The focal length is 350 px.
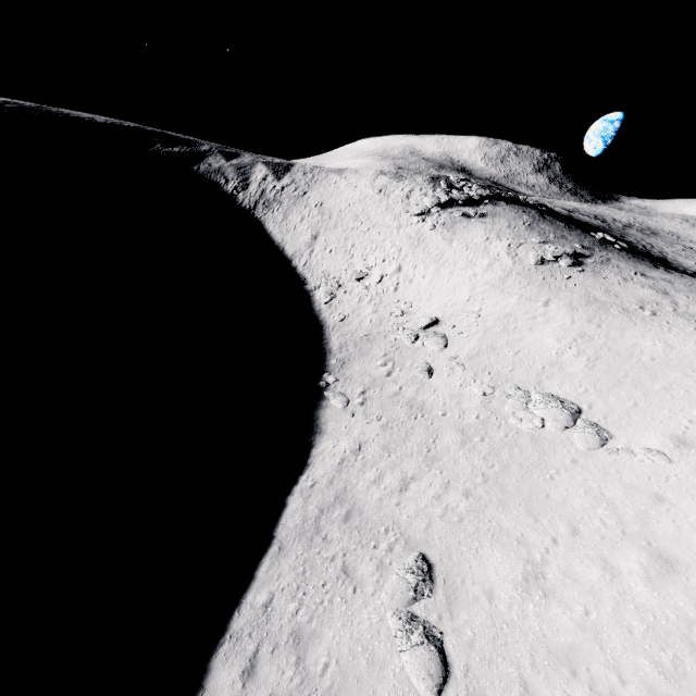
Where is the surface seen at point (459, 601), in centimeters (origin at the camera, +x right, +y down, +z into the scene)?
(294, 670, 918)

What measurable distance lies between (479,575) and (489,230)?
100 ft

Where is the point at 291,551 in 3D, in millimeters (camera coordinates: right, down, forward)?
(-1777, 6468, 11039)

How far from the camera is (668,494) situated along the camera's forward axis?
1095 centimetres

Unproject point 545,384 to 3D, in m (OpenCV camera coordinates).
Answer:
(10.08, 1.86, 17.77)

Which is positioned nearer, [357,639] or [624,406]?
[357,639]

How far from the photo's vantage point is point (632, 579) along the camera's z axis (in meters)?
8.96

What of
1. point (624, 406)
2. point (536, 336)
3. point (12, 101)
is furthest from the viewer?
point (12, 101)

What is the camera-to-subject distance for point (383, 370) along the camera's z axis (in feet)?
71.4

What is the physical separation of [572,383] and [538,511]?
8.41 m

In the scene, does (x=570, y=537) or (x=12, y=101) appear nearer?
(x=570, y=537)

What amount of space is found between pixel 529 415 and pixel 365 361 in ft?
33.5

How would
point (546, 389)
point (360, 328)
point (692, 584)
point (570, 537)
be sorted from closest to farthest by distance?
point (692, 584), point (570, 537), point (546, 389), point (360, 328)

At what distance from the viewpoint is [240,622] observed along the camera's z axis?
901 cm

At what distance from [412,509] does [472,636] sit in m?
4.21

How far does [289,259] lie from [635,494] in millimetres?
30737

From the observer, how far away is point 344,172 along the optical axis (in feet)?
143

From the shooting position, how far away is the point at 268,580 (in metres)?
10.1

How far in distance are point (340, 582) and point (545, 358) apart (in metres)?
16.2

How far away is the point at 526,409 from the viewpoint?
16391mm

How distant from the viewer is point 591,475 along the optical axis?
40.4ft

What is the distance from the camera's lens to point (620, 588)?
8.80 m

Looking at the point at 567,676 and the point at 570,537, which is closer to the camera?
the point at 567,676
